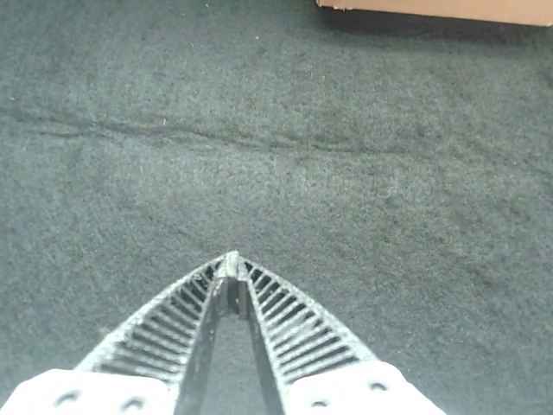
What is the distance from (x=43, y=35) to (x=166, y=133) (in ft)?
0.287

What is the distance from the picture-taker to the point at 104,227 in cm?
16.8

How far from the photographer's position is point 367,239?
17.6 cm

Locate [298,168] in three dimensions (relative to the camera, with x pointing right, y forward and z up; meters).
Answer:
(0.014, 0.187, 0.016)

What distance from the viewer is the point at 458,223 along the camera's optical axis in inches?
7.21

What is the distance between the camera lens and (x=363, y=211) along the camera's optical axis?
182mm

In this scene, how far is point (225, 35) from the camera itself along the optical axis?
0.215 metres

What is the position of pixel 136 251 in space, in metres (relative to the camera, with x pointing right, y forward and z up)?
(-0.056, 0.166, -0.021)

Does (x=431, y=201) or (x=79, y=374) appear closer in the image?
(x=79, y=374)

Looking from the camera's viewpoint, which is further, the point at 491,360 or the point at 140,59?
the point at 140,59

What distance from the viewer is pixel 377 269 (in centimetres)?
17.2

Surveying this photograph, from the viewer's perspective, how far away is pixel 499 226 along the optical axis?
0.605 feet

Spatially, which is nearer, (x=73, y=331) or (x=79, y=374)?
(x=79, y=374)

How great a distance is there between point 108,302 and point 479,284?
157mm

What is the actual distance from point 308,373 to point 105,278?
0.355 ft

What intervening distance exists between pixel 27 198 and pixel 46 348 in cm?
6.4

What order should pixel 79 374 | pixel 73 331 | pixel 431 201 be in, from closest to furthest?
pixel 79 374, pixel 73 331, pixel 431 201

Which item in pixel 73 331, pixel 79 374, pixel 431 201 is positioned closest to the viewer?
pixel 79 374

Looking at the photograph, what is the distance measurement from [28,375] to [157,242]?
2.61 inches

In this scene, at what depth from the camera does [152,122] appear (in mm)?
190

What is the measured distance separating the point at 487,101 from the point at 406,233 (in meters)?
0.094

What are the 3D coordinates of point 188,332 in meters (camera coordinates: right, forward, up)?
(-0.019, 0.091, -0.030)

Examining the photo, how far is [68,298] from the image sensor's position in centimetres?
15.6
